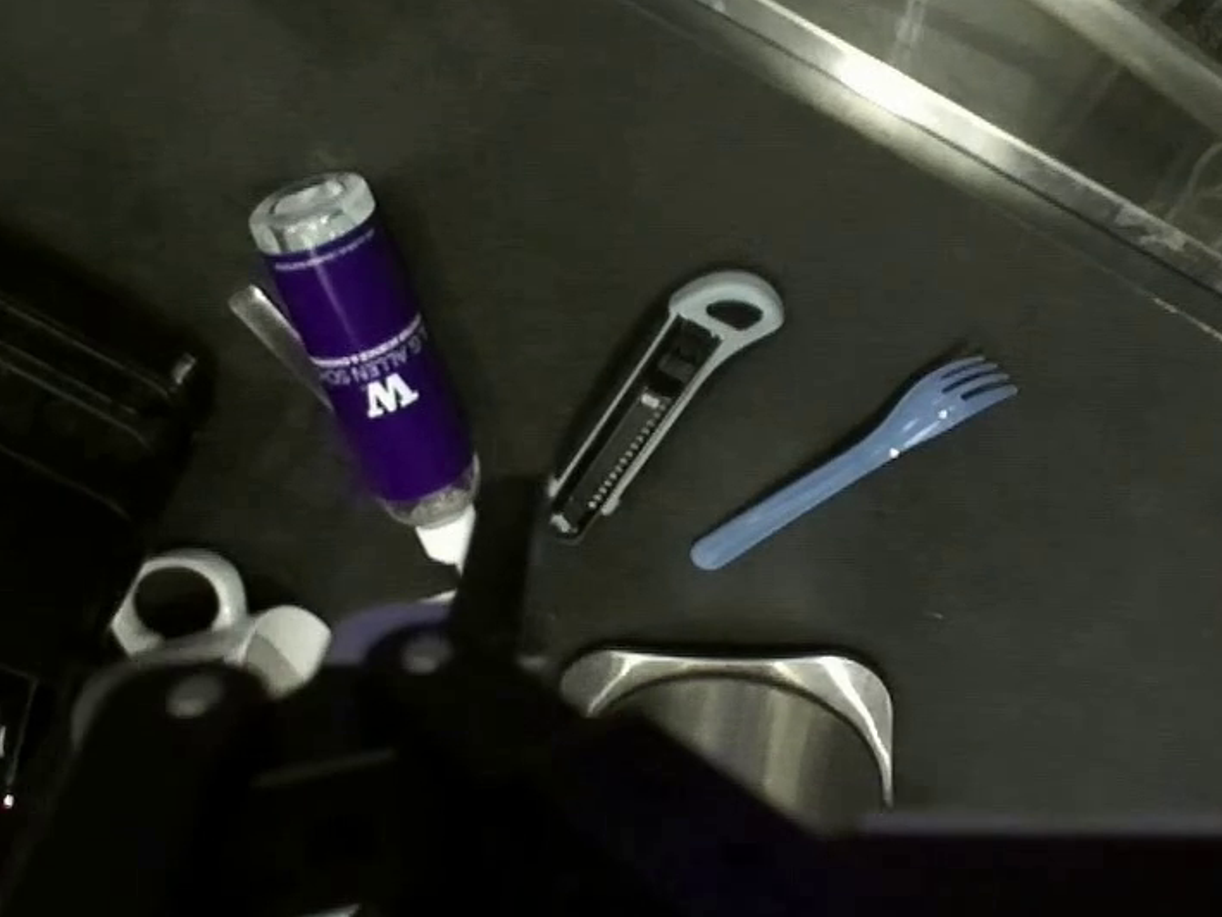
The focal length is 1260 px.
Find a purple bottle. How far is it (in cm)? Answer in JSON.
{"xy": [343, 293], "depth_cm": 51.9}
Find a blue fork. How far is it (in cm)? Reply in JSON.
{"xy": [964, 388], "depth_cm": 58.1}
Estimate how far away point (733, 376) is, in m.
0.595
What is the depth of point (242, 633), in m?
0.662
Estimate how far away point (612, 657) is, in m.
0.685
